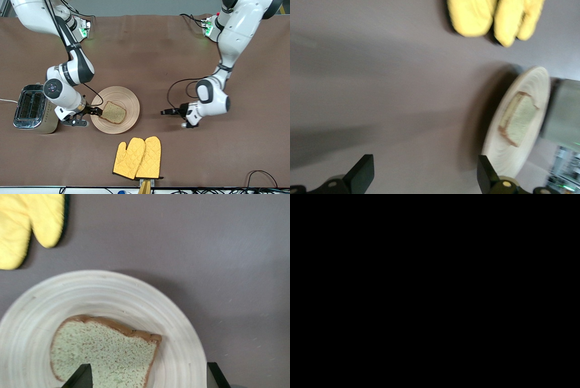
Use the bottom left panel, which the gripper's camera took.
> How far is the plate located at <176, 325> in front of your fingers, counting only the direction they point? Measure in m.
0.085
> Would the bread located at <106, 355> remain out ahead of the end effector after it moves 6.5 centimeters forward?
Yes
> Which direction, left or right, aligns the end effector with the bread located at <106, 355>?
left
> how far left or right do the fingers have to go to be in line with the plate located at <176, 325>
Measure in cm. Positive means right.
2.9
